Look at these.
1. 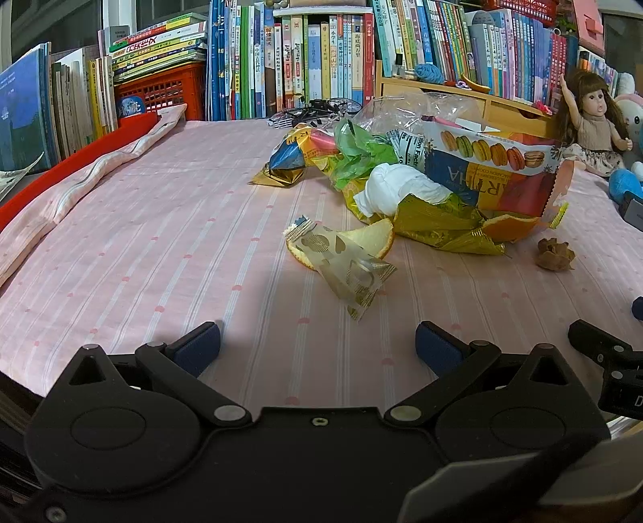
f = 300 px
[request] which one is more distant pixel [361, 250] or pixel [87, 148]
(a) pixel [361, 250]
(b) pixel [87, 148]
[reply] b
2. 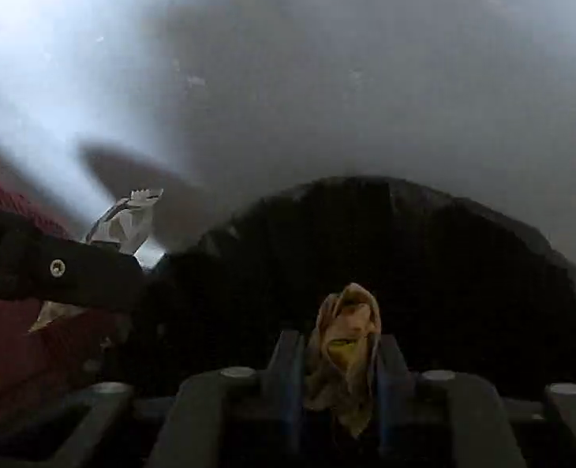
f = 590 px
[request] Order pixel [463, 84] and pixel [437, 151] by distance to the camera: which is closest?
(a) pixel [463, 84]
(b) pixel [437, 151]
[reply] a
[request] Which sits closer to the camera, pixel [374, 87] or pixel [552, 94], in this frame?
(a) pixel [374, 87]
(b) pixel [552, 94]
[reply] b
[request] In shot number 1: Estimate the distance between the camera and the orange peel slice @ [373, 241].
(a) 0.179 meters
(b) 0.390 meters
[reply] a
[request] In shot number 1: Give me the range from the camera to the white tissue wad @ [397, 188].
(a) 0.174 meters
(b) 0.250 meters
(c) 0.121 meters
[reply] a
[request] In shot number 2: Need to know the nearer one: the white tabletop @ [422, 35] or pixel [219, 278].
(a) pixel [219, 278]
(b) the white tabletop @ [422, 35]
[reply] b
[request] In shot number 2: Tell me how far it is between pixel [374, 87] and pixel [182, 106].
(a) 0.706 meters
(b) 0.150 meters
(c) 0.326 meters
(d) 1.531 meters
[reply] b
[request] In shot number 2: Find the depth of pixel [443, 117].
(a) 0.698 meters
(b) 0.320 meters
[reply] b
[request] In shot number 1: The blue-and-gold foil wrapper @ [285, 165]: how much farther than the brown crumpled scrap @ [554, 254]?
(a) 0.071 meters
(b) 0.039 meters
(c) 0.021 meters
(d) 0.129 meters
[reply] a
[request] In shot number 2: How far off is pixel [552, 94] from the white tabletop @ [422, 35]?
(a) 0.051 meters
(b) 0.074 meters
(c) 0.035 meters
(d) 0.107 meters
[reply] b
